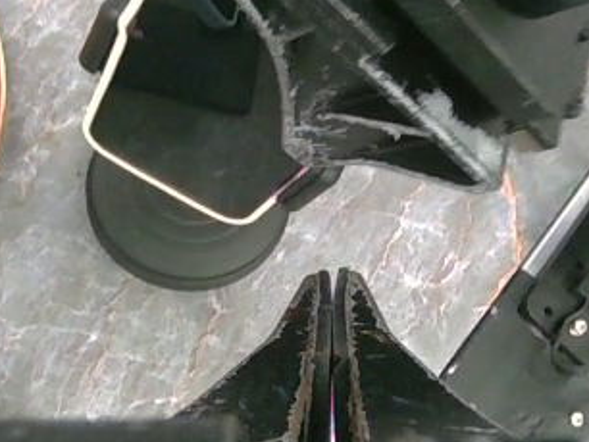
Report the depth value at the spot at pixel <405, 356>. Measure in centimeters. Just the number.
10.2
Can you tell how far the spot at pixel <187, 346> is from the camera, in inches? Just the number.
15.8
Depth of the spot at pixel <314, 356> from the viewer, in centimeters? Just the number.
10.2
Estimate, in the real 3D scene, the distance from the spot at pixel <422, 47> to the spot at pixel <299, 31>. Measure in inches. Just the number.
1.0
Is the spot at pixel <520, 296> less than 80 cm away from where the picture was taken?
Yep.
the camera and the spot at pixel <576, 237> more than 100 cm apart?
Nope.
